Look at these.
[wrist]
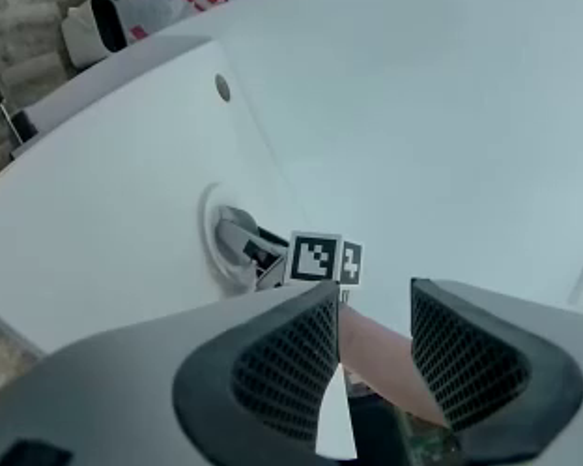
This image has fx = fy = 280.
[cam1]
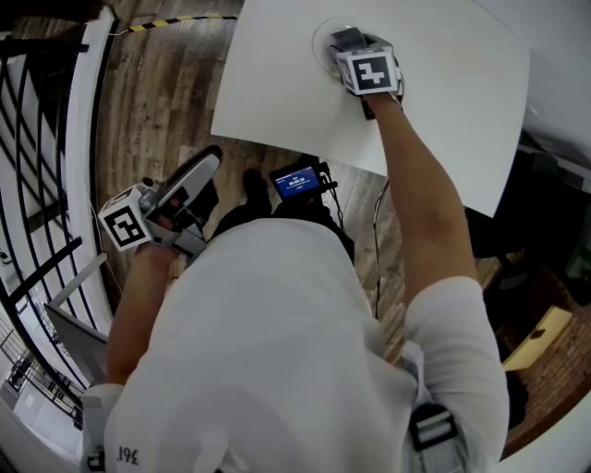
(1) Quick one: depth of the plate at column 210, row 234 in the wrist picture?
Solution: ~41.9 centimetres
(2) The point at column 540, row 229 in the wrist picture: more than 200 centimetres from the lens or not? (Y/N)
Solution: N
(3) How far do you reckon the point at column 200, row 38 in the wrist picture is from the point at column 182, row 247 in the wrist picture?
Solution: ~49.1 centimetres
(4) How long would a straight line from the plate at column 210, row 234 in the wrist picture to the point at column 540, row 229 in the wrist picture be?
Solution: ~133.7 centimetres
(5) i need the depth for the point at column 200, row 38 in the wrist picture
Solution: ~56.0 centimetres
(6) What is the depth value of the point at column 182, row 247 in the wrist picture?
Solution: ~36.6 centimetres
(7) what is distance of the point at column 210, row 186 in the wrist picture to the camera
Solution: ~45.7 centimetres
